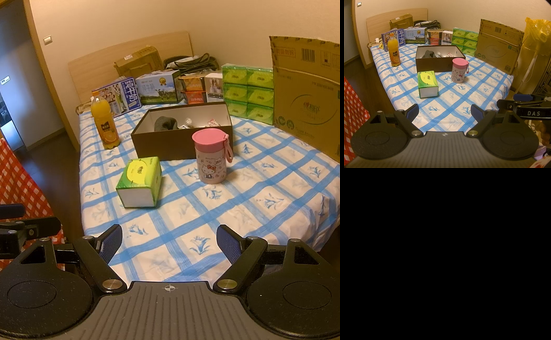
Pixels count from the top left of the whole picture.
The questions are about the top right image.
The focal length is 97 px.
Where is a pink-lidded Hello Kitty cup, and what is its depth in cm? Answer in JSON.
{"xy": [459, 70], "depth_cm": 55.4}
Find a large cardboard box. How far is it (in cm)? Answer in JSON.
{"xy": [499, 45], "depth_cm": 67.4}
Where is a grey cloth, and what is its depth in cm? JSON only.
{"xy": [428, 54], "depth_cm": 67.0}
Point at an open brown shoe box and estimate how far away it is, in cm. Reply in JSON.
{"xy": [439, 60], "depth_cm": 62.5}
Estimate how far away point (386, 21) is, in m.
1.270
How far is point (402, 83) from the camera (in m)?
0.579
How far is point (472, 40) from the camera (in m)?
0.856
